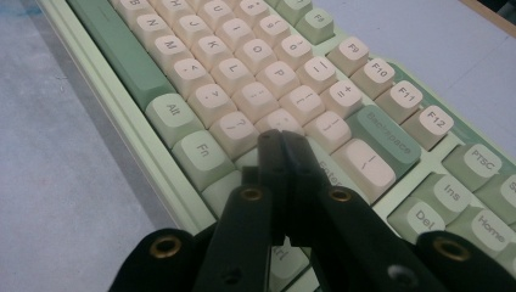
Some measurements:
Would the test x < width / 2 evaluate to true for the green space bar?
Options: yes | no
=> yes
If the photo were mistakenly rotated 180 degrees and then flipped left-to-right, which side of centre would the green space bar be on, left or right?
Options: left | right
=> left
